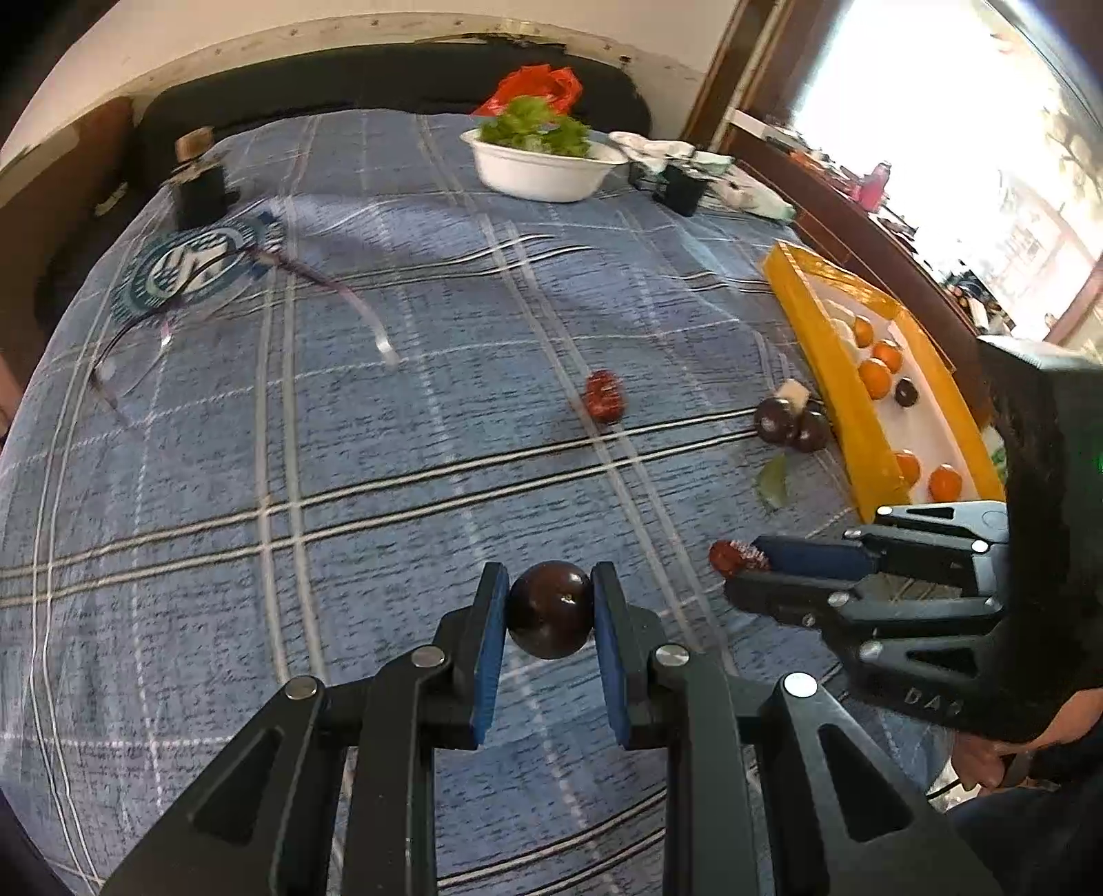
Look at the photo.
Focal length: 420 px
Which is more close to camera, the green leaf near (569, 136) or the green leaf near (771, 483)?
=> The green leaf near (771, 483), I think.
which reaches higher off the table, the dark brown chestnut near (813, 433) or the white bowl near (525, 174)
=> It's the white bowl.
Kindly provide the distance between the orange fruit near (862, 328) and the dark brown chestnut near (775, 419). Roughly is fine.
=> It's about 9 inches.
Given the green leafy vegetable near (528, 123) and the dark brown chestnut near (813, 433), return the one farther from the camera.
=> The green leafy vegetable is further.
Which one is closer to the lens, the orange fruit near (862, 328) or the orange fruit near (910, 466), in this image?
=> The orange fruit near (910, 466) is nearer the lens.
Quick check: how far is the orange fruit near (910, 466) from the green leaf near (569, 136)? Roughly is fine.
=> My estimate is 16 inches.
